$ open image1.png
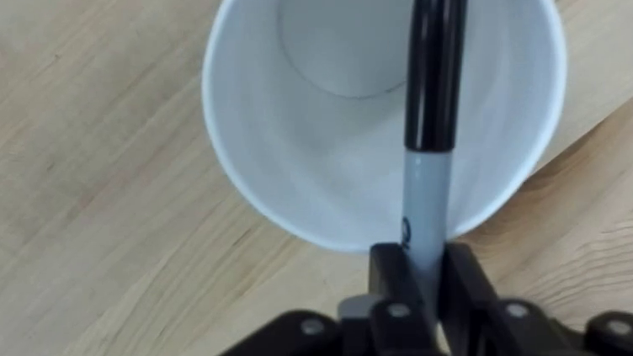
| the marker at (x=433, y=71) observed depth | 150mm |
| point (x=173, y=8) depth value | 260mm |
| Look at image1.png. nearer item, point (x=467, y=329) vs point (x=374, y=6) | point (x=467, y=329) |
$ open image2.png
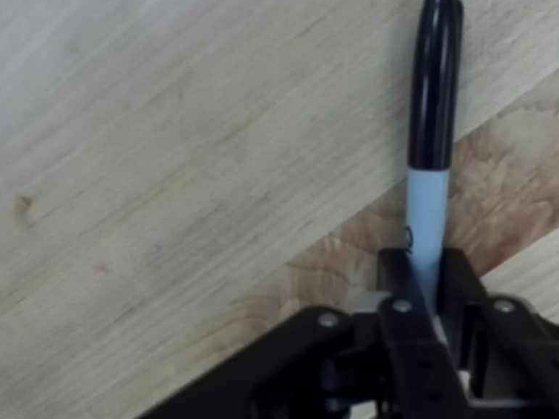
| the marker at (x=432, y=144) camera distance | 147mm |
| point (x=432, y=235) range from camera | 154mm |
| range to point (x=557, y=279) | 168mm |
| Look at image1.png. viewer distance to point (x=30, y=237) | 299mm |
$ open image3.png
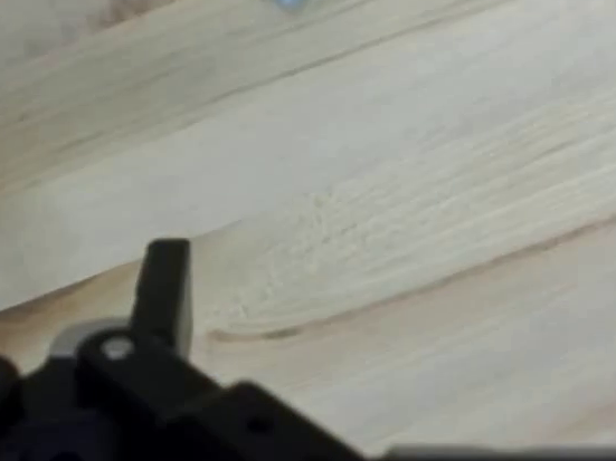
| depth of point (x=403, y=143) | 304mm |
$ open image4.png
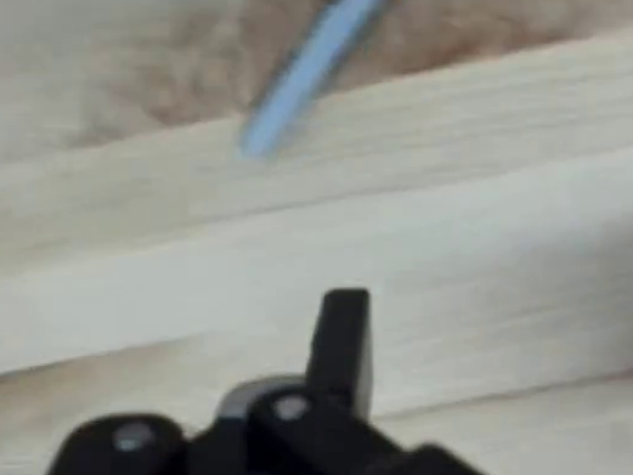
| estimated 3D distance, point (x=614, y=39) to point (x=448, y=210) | 83mm |
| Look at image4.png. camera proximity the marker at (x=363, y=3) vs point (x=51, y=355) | the marker at (x=363, y=3) |
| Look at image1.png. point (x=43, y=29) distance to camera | 266mm |
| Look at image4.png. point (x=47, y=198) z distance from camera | 334mm |
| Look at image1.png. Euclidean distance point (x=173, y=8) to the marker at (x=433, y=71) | 147mm |
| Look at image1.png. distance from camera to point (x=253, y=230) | 289mm |
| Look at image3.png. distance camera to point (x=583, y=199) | 328mm |
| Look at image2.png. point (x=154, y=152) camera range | 171mm |
